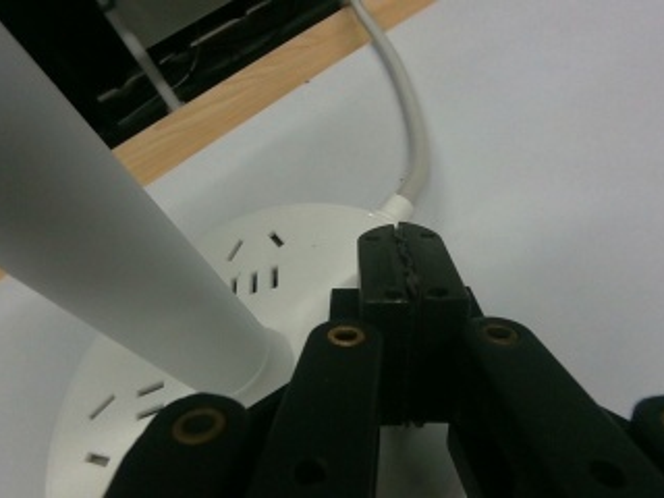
> what is distance of the point at <619, 243> to the camera
Measure in cm. Digits only.
13.5
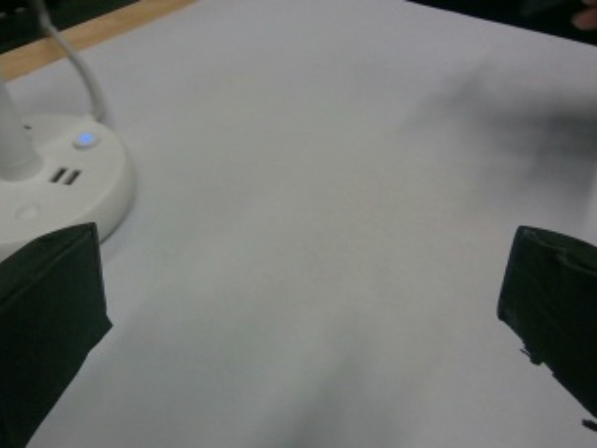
> what is distance of the small lit blue button at pixel <84, 140> to the camera
Measure in cm. Digits only.
24.0
